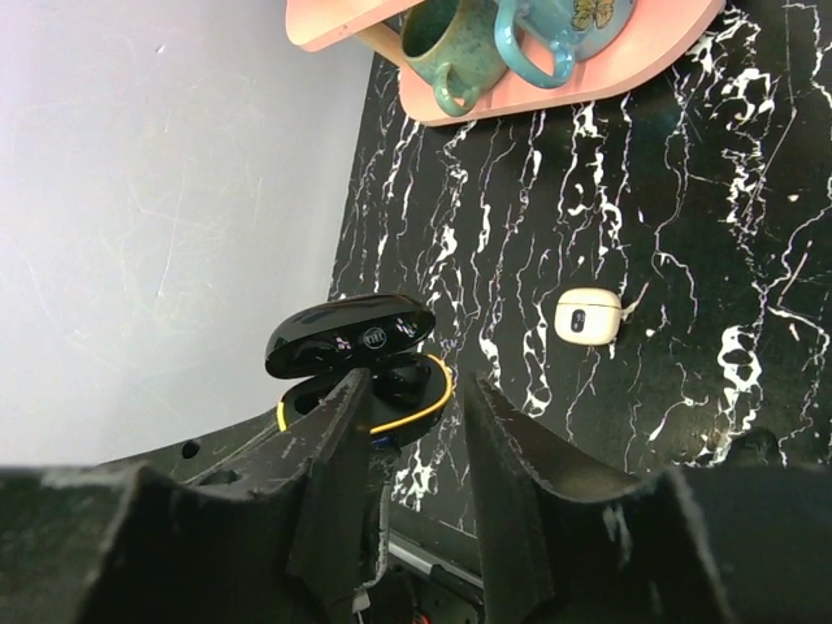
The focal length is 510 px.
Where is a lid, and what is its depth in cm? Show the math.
Pixel: (345, 334)
Opposite edges: (267, 347), (434, 319)
Span in the image = √((434 - 267)² + (347 - 319)²) = 169 px
Actual span ≈ 5.0 cm
Depth = focal length · actual span / span in the image = 510 · 5.0 / 169 = 15.1 cm
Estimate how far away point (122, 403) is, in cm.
61.4
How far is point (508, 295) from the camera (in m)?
0.49
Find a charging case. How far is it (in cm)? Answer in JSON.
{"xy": [371, 332], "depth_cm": 15.3}
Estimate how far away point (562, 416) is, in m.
0.42
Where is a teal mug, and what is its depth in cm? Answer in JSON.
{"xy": [449, 46], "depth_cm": 46.2}
